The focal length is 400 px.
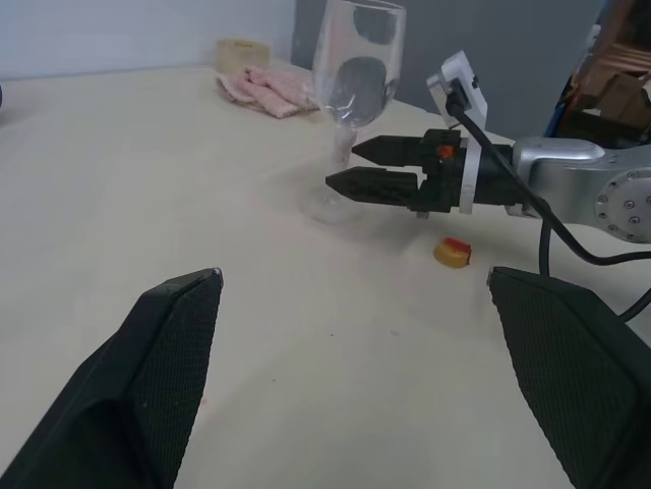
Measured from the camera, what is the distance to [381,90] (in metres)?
0.311

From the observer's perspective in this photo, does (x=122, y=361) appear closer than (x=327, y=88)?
Yes

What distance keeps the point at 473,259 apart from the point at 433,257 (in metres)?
0.040

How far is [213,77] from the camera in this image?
0.728 meters

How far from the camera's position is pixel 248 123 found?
563 millimetres

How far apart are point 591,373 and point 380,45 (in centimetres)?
27.9

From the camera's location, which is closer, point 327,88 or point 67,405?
point 67,405

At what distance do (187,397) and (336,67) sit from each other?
0.278 m

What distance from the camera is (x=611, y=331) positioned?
0.219 ft

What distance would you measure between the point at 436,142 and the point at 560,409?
10.66 inches

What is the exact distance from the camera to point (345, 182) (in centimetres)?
33.7

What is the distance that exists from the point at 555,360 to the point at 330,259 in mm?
266

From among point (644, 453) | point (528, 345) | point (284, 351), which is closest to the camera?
point (644, 453)

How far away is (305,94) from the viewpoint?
0.620 meters

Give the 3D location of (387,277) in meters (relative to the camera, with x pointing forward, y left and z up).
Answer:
(0.329, -0.051, -0.024)

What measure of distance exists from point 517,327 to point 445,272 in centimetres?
26.1

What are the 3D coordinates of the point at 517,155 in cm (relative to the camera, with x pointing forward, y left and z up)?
(30.2, -14.6, 7.0)

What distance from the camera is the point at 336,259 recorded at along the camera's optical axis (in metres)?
0.339

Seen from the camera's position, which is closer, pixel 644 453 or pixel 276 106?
pixel 644 453

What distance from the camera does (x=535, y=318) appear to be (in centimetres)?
8.3

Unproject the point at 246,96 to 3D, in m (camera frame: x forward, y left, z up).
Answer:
(0.624, 0.122, 0.237)

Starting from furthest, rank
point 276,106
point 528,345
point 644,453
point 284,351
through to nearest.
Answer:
point 276,106 > point 284,351 > point 528,345 > point 644,453

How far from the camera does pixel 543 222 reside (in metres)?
0.298
